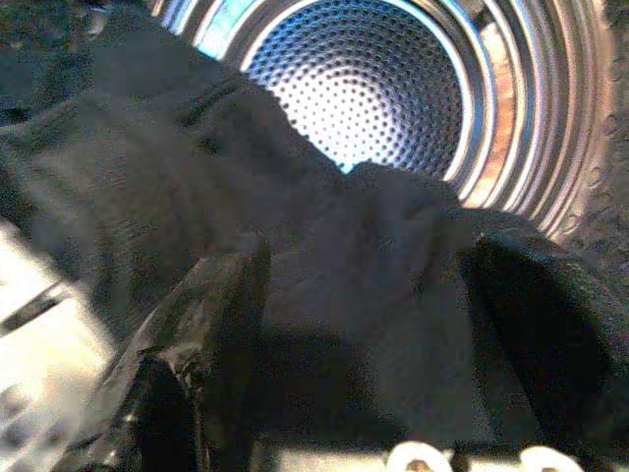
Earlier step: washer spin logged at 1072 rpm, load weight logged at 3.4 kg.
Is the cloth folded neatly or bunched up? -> bunched up and draped
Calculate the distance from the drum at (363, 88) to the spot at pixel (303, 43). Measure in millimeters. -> 99
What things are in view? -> dark cloth, perforated metal drum, dark gripper fingers
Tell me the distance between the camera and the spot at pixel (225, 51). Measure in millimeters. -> 518
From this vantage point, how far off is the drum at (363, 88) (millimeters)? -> 532
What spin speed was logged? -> 1072 rpm
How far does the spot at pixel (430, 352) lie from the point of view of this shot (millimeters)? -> 97
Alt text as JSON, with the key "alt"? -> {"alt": "Dark fabric held up in front of a round, perforated metal drum"}
